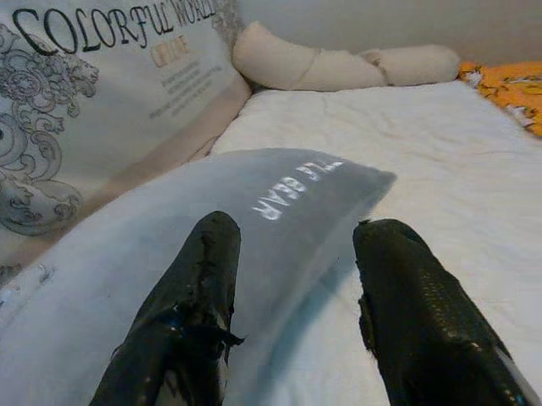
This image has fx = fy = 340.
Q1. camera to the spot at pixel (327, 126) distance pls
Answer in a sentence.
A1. Along the camera's viewing axis, the spot at pixel (327, 126) is 85.8 cm out.

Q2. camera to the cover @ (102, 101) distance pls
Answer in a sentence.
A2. Along the camera's viewing axis, the cover @ (102, 101) is 52.5 cm out.

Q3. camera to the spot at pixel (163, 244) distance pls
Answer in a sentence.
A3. Along the camera's viewing axis, the spot at pixel (163, 244) is 25.9 cm out.

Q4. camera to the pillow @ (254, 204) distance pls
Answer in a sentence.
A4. Along the camera's viewing axis, the pillow @ (254, 204) is 29.6 cm out.

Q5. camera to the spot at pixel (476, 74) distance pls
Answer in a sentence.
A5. Along the camera's viewing axis, the spot at pixel (476, 74) is 102.8 cm out.

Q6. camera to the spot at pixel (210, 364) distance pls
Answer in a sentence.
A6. Along the camera's viewing axis, the spot at pixel (210, 364) is 6.6 cm out.

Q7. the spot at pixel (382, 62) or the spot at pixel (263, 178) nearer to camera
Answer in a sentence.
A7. Out of the spot at pixel (382, 62) and the spot at pixel (263, 178), closest to the camera is the spot at pixel (263, 178).

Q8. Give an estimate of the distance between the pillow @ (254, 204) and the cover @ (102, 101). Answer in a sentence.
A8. A straight line from the pillow @ (254, 204) to the cover @ (102, 101) would be 36.7 cm long.

